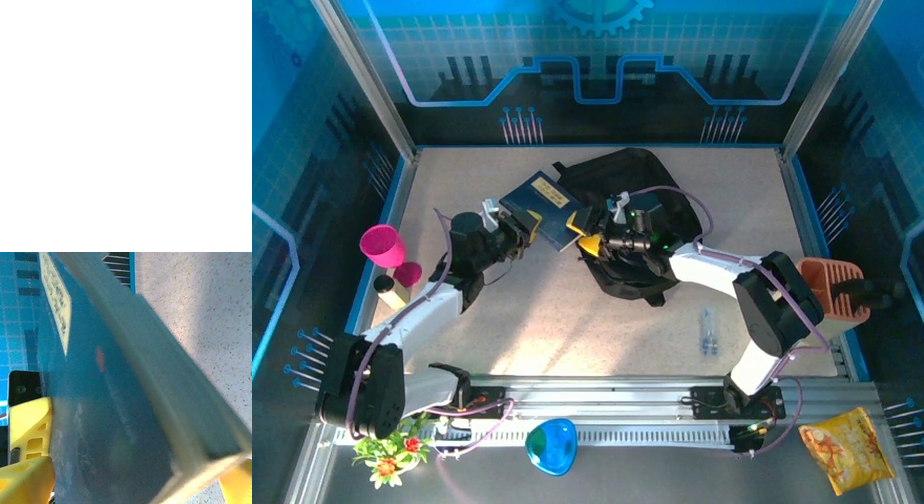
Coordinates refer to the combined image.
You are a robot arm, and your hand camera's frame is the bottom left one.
[request] In a straight line, how far is the book @ column 122, row 418 from the fingertips?
A) 10.5 cm
B) 5.1 cm
[reply] B) 5.1 cm
